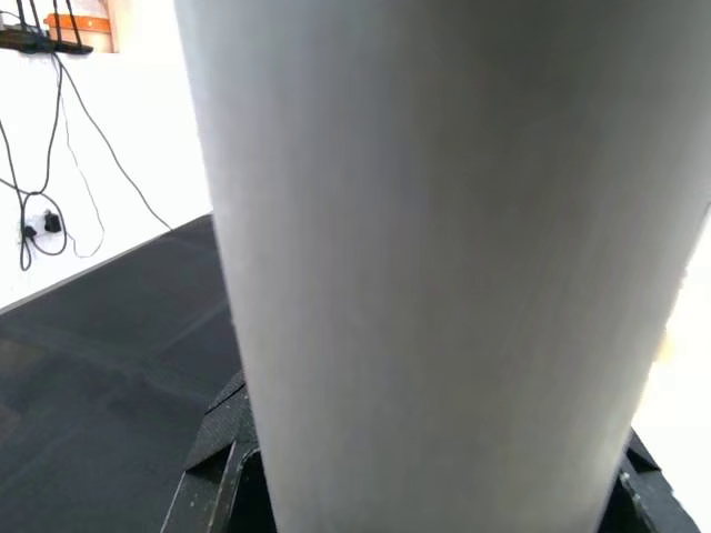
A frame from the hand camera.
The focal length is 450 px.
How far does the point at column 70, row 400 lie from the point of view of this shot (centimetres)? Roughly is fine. About 28 centimetres
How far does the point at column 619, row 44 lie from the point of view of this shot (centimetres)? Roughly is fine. About 3 centimetres
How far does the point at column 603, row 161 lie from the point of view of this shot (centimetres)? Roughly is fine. About 4 centimetres
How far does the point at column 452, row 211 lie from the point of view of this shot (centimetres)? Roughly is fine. About 4 centimetres
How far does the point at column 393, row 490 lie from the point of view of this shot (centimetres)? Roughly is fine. About 5 centimetres
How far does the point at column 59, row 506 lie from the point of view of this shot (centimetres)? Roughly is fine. About 22 centimetres
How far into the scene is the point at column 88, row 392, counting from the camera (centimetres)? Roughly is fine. About 28 centimetres
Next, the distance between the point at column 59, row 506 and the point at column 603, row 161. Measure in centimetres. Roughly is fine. About 27 centimetres
